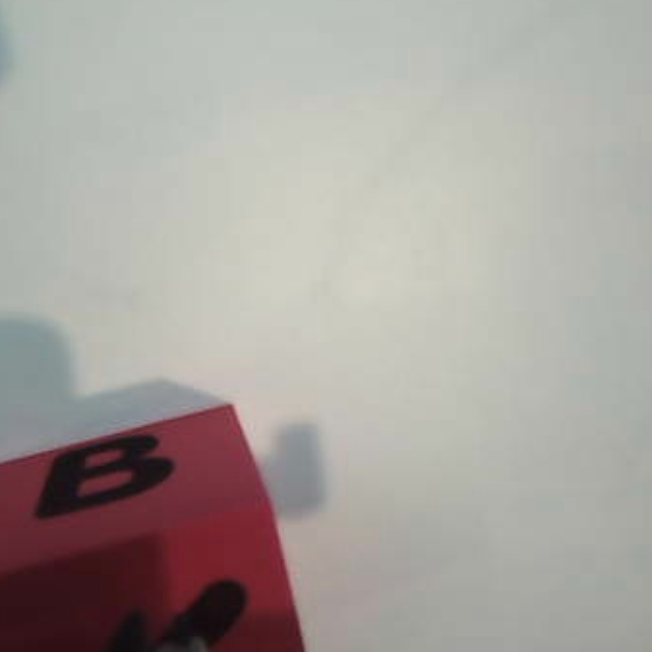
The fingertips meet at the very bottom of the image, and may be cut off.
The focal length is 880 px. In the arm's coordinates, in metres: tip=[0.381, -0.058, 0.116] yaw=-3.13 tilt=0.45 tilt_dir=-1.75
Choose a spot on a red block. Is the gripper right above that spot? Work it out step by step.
Red block: pixel (76, 536)
Spot straight below the gripper: (156, 553)
Offset right in the picture ≈ -0.012 m
Offset up in the picture ≈ 0.001 m
Picture right, in the arm's axes = (cos(yaw), sin(yaw)) = (cos(-3.13), sin(-3.13)) = (-1.000, -0.012)
Picture up, in the arm's axes = (-sin(yaw), cos(yaw)) = (0.012, -1.000)
Move = offset right · picture right + offset up · picture up = -0.012 · (-1.000, -0.012) + 0.001 · (0.012, -1.000) = (0.012, -0.001) m
Target = tip + move = (0.381, -0.058) + (0.012, -0.001) = (0.393, -0.059) m
Length of the move = √(0.012² + (-0.001)²) = 0.012 m
Lined up (within 0.02 m)? 0.012 < 0.02, so yes
